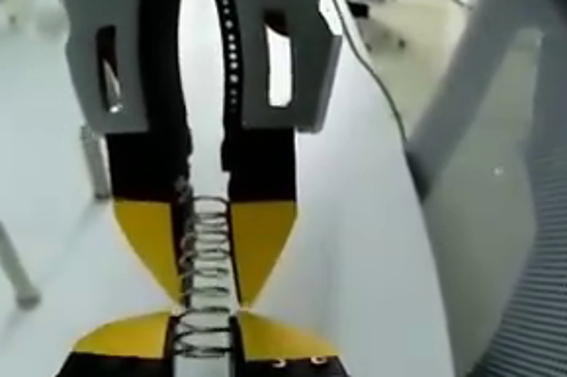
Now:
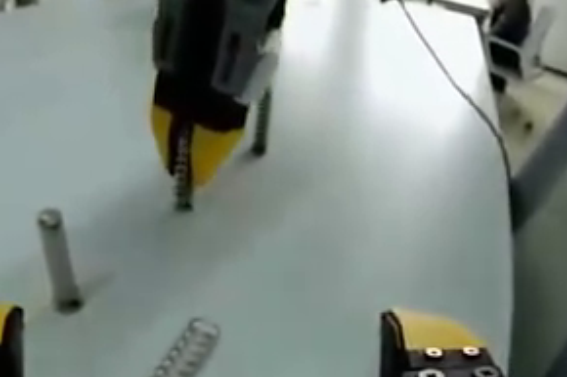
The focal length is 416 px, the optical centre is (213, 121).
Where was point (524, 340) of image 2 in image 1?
[473, 338]
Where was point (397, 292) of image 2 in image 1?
hidden
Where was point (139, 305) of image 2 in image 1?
out of view
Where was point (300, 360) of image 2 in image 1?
out of view
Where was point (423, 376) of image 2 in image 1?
on the gripper
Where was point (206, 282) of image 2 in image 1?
out of view
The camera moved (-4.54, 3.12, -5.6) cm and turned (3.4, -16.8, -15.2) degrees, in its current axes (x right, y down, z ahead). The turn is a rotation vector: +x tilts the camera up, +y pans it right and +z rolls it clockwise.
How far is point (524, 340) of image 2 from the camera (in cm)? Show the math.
In image 1: (473, 338)
Lens distortion: too large to triangulate
Depth by eye ≈ 17.7 cm
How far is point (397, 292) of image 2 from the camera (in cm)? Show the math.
In image 1: hidden, so can't triangulate
Depth by eye ≈ 20.9 cm
